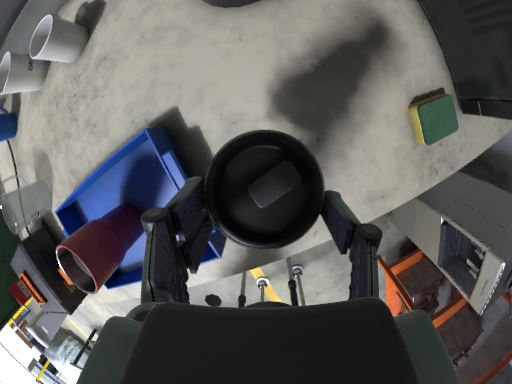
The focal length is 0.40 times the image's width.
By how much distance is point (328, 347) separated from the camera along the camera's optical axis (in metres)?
0.01

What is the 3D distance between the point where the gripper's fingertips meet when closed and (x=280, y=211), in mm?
11

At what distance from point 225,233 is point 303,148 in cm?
7.3

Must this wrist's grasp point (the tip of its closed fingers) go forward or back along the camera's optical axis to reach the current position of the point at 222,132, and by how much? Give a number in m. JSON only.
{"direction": "forward", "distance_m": 0.138}

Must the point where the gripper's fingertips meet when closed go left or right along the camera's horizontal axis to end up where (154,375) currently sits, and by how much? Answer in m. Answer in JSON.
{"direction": "left", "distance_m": 0.016}

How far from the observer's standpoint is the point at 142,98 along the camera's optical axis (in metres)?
0.25

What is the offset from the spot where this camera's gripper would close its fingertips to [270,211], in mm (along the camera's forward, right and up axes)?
(3, 4, 1)

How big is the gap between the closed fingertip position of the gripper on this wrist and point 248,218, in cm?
1.2

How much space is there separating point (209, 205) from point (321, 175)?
74 mm

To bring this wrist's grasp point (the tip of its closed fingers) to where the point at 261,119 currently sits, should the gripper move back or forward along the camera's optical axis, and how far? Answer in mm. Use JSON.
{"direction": "forward", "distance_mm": 130}

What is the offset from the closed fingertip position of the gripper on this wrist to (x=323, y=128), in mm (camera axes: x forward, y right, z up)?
(131, 87, 102)

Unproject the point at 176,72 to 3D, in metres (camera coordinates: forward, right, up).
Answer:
(0.241, -0.113, 0.170)

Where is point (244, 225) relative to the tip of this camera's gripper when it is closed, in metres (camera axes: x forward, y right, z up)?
(0.004, -0.014, -0.008)

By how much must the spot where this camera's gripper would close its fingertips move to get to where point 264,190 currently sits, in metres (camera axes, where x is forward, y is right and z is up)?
(-0.001, 0.000, 0.015)

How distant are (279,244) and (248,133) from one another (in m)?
0.07

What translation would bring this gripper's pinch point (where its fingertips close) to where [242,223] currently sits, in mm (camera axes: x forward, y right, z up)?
(4, -15, -7)

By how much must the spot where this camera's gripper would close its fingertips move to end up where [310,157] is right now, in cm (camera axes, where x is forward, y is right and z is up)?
(-0.8, 2.8, 3.6)

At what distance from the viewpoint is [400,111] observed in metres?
0.24

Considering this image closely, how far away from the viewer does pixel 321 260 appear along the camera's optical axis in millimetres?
1367

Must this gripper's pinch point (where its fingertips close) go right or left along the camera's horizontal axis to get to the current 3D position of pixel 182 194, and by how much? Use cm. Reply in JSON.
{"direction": "left", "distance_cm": 4.7}
